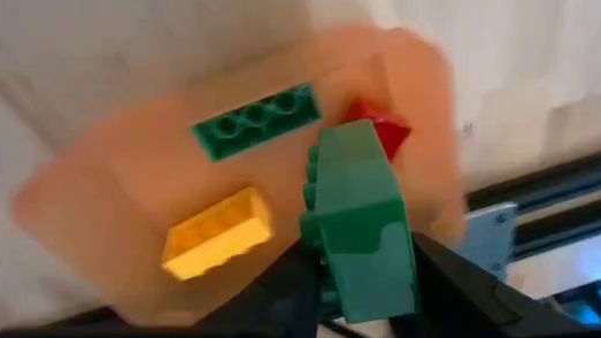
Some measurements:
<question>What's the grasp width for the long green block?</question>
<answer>about 2.1 cm</answer>
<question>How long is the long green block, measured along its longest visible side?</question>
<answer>about 6.2 cm</answer>
